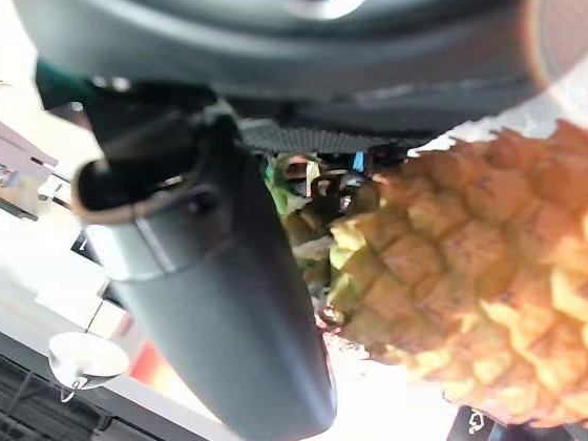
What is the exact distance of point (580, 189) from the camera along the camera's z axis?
0.08 meters

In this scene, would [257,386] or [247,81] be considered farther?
[257,386]

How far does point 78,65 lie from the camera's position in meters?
0.07

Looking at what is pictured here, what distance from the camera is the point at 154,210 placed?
70 millimetres

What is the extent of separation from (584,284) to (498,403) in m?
0.04

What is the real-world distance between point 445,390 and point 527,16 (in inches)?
4.04

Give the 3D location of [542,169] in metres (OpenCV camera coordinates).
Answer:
(0.071, -0.014, 0.089)

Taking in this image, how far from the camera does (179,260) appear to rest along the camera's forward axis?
7.4cm

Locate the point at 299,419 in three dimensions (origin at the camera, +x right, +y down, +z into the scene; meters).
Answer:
(0.002, 0.065, 0.100)

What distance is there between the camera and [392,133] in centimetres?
8.4

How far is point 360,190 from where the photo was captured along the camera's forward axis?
105 millimetres

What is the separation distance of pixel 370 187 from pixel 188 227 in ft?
0.20

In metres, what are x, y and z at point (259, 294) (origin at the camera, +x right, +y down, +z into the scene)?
(-0.009, 0.019, 0.081)

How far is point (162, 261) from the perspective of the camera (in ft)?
0.24

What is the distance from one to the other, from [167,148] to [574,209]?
0.10 m

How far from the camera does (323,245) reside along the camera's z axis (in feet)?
0.35

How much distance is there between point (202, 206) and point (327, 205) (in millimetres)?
53

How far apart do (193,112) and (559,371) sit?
0.12m

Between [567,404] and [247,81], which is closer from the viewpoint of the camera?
[247,81]

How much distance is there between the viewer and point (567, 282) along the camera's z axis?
0.08 meters
